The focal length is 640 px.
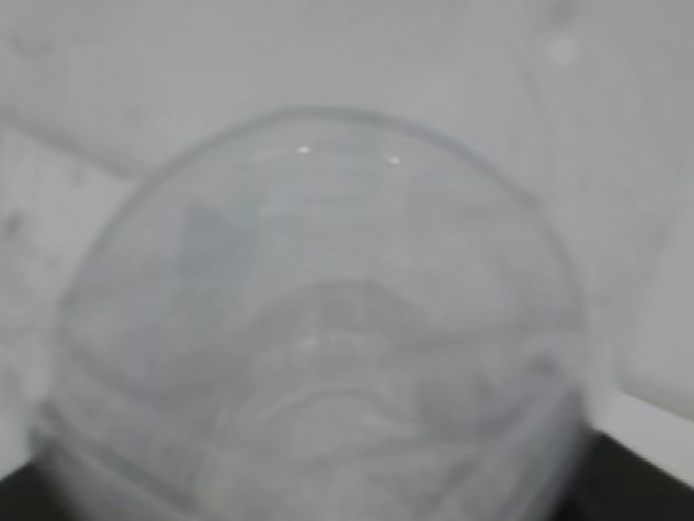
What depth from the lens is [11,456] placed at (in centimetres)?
34.5

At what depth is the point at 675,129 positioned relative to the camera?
0.32 metres

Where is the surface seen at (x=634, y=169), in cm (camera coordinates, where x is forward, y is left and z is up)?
(34.3, -15.3, 4.8)

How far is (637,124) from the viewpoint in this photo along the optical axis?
33.0 cm

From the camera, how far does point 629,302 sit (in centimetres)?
38.7

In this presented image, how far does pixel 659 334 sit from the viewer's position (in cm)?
39.5

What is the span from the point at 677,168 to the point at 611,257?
6.2 centimetres

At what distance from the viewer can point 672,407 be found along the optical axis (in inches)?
15.47

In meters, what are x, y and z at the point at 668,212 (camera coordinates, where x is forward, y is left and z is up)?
(0.349, -0.173, 0.026)

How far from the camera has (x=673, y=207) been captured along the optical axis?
34.6 cm

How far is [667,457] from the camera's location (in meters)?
0.36

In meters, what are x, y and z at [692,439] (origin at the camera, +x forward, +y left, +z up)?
(0.371, -0.193, -0.100)

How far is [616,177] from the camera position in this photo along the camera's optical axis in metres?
0.35
